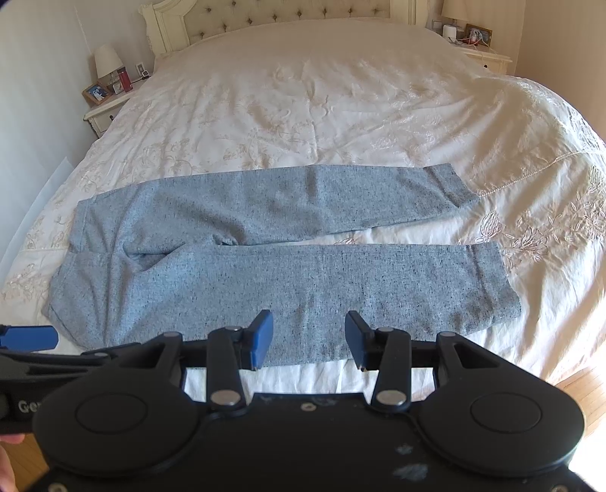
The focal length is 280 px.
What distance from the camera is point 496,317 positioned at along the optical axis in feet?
1.078

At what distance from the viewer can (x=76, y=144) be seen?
1.398m

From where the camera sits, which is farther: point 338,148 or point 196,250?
point 338,148

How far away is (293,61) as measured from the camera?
1.027 m

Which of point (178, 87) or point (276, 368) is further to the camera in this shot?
point (178, 87)

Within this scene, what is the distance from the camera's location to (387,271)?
41.3 cm

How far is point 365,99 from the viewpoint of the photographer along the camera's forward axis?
736 mm

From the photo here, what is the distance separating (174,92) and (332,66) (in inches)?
26.88

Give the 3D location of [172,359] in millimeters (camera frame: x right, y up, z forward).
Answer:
(-40, -32, 71)

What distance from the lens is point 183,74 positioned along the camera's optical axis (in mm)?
1150

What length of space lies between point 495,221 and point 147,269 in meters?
0.623

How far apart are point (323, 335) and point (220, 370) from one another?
31.6cm

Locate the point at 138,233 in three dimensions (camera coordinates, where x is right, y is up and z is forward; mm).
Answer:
(-338, 29, 487)

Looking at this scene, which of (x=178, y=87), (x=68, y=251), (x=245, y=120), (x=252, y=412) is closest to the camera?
(x=252, y=412)

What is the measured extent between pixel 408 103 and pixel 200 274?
0.705 m

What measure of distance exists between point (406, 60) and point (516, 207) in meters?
0.877

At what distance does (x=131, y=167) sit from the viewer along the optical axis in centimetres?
66.9

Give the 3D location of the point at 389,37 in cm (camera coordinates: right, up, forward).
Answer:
(41.1, 108.9, 113.1)

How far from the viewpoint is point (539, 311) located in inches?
12.67

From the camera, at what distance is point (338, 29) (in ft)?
4.016

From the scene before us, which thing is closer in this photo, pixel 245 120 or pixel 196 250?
pixel 196 250

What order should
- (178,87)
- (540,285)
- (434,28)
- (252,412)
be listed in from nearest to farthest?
(252,412) < (540,285) < (178,87) < (434,28)

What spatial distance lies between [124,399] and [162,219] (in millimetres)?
540
